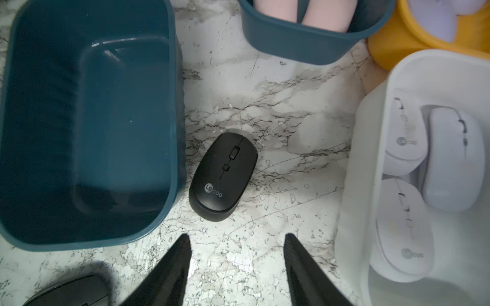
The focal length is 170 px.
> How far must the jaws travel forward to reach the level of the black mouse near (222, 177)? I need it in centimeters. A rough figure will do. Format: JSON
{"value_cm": 9}
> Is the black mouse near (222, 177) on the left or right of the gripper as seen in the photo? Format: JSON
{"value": "left"}
